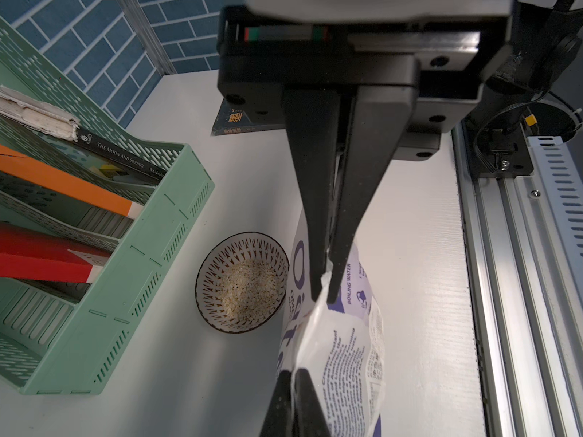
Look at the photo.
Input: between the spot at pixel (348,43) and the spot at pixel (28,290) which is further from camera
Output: the spot at pixel (28,290)
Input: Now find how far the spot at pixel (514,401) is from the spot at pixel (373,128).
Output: approx. 29.3 centimetres
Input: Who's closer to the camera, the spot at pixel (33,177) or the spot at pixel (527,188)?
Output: the spot at pixel (33,177)
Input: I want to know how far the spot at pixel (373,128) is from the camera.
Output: approx. 8.3 centimetres
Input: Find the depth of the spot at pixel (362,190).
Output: approx. 9.0 centimetres
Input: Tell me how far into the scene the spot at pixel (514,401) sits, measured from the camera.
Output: approx. 21.6 centimetres
